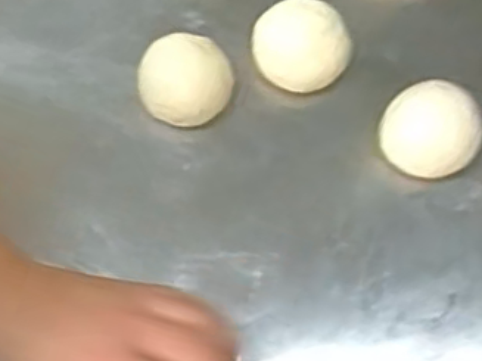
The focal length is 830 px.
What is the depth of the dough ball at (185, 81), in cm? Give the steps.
Edges: (136, 81), (234, 81)
Actual size ~ 6.1 cm
Size in the image = 234 - 136 = 98 px
Distance = focal length * actual size / size in the image = 830 * 6.1 / 98 = 51.7 cm
